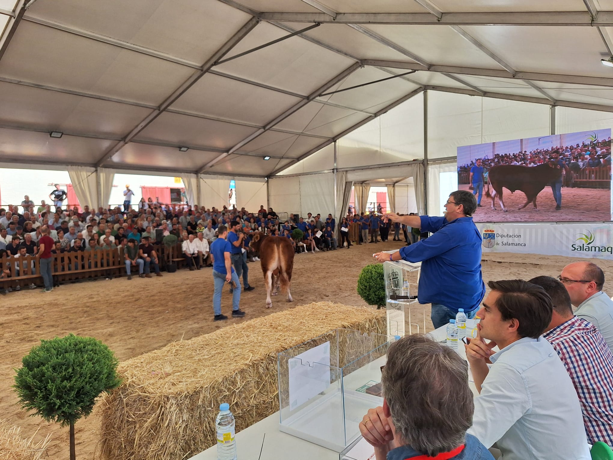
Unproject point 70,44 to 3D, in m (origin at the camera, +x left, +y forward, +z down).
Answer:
(5.41, 8.80, -4.24)

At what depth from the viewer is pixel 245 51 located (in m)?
10.4

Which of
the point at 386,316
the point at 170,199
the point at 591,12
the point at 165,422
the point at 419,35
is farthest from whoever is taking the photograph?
the point at 170,199

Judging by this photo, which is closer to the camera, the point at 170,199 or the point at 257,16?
the point at 257,16

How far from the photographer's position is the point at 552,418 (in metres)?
1.36

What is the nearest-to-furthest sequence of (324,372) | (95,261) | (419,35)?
(324,372)
(419,35)
(95,261)

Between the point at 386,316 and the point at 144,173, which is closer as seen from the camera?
the point at 386,316

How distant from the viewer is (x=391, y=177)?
55.9 ft

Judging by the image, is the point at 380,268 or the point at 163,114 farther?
the point at 163,114

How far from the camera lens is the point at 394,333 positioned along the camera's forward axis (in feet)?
11.8

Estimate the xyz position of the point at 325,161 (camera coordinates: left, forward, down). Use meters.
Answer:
(-0.95, 19.19, -3.44)

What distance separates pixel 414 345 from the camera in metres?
1.06

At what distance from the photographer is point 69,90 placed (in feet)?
34.8

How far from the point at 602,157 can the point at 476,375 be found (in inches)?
492

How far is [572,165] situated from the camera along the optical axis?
1171 centimetres

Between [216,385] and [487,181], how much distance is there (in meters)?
13.1

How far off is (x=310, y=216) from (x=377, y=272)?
42.5ft

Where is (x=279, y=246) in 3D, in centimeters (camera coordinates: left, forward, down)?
(55, 777, 33)

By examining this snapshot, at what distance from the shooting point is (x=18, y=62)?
29.8ft

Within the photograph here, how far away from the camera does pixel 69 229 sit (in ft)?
36.8

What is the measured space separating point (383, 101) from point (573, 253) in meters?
8.89

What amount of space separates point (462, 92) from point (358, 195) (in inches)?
407

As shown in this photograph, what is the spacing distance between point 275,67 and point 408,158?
23.7ft
